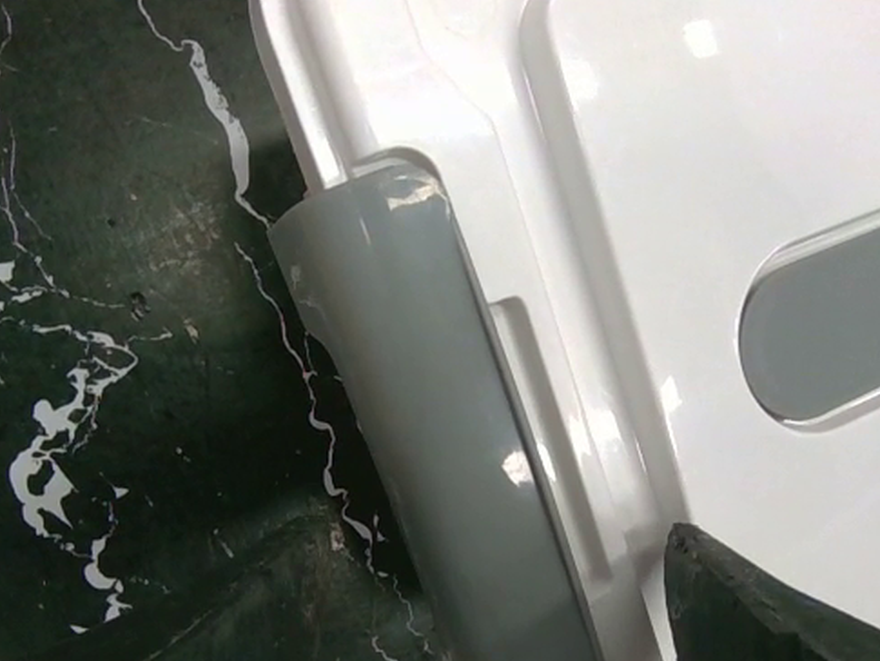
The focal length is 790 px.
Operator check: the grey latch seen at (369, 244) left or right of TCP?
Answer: left
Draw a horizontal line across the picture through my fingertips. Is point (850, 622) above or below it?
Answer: below
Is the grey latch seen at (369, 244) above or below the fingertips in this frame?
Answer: above
